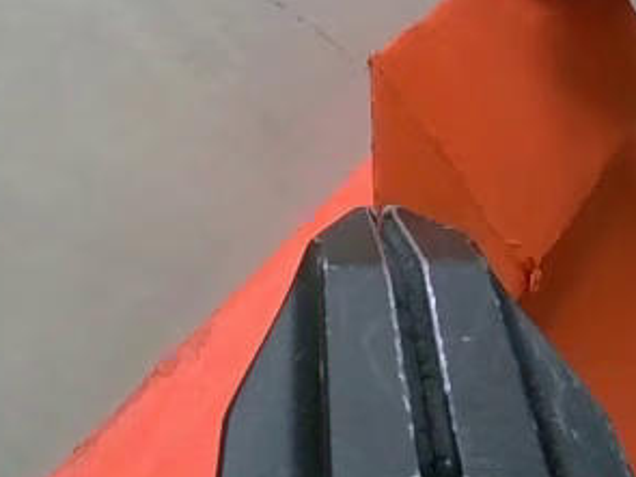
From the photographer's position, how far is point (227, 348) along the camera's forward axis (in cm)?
11.6

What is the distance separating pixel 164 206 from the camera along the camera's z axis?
12.7 cm

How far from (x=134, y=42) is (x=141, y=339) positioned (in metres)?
0.056

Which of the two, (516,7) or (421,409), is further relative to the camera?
(516,7)

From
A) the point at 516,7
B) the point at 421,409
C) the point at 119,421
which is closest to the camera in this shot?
the point at 421,409

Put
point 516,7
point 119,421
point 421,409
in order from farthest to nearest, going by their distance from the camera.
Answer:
point 516,7
point 119,421
point 421,409

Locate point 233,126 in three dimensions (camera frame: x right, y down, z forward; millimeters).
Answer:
(-14, -19, 140)

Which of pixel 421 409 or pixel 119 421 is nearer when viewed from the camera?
pixel 421 409

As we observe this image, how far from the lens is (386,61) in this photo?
0.113m

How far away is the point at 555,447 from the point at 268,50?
106 mm

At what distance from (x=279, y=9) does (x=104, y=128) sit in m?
0.047

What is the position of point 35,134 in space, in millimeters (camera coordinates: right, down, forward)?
(-42, -16, 127)

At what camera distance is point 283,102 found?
0.147 m

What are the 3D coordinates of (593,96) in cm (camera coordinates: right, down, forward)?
(4.6, -2.4, 14.2)

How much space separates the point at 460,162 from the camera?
0.370ft

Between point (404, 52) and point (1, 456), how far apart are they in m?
0.072

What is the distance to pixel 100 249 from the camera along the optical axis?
4.69 inches

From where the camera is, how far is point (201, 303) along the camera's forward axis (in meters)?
0.119

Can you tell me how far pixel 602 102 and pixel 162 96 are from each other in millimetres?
74

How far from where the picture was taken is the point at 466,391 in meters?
0.065

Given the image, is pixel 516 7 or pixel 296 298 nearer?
pixel 296 298

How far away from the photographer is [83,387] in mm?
107
